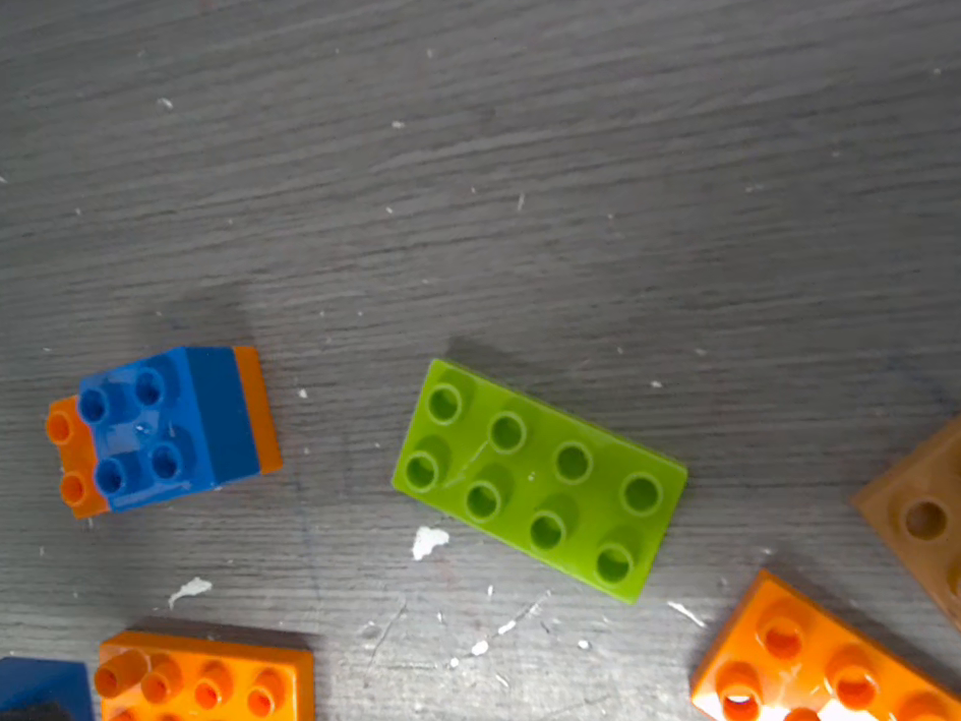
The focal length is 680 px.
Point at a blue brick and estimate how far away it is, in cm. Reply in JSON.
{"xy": [161, 410], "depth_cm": 15.5}
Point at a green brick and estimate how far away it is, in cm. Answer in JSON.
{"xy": [554, 486], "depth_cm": 15.5}
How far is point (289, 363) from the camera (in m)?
0.182
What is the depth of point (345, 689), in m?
0.185
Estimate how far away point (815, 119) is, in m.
0.142
